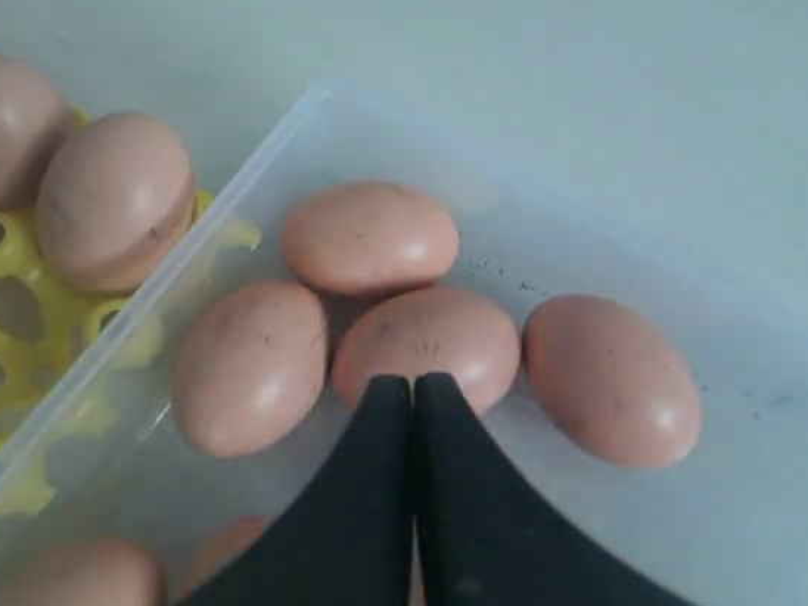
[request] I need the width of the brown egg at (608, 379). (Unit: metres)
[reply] 0.040 metres
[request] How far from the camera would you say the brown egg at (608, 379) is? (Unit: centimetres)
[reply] 20.3 centimetres
